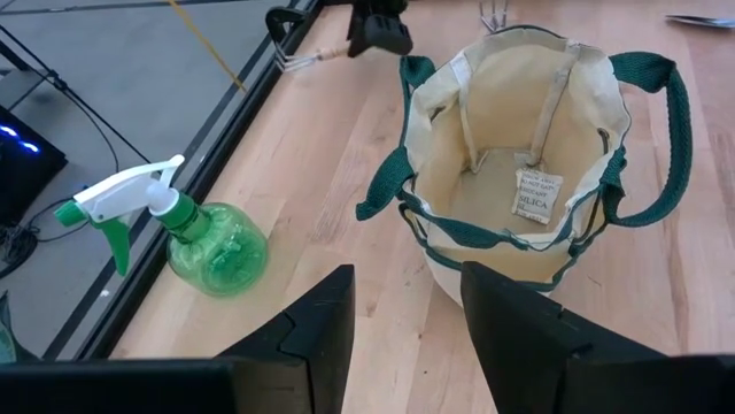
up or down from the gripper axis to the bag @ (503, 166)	down
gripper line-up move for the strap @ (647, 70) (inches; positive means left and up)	-6.9, 2.3
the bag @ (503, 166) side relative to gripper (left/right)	right
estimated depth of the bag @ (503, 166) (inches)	15.4
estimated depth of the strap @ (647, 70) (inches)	9.8
